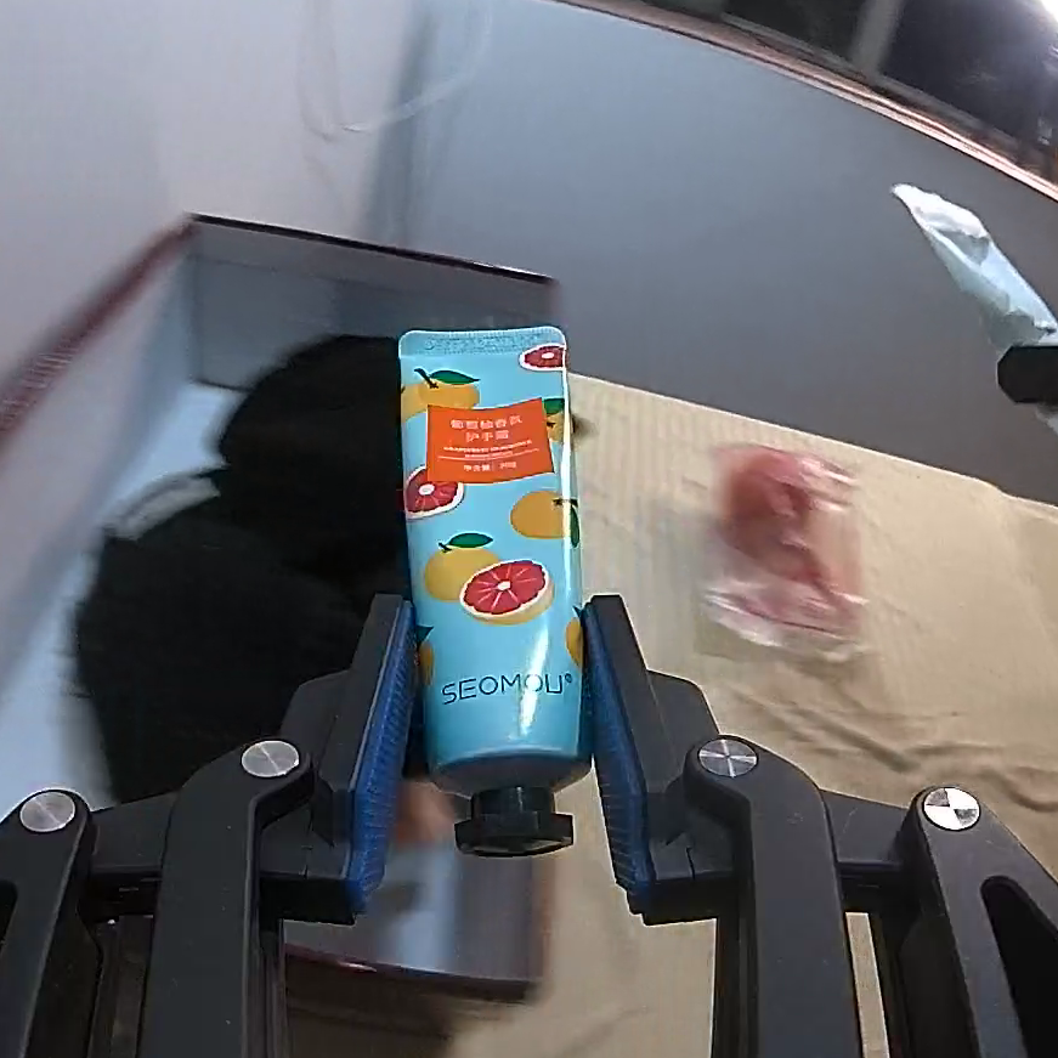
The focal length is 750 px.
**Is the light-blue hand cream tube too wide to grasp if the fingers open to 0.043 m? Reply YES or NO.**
NO.

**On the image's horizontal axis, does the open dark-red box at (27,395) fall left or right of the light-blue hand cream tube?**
Left.

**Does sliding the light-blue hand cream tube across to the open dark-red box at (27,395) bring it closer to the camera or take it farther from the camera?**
Farther.

